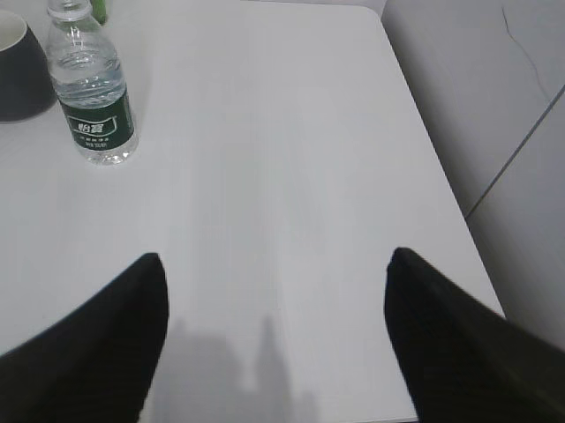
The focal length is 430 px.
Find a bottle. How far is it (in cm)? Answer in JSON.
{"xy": [85, 68], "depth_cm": 33.8}
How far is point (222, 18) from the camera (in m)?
0.62
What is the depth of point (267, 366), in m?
0.31
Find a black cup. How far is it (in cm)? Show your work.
Position in the image: (26, 88)
Edges: (27, 25), (27, 117)
Size in the image = 117 - 25 = 92 px
Physical size ~ 9.2 cm
Distance = focal length * physical size / size in the image = 430 * 9.2 / 92 = 43.0 cm
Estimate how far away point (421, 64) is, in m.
0.58
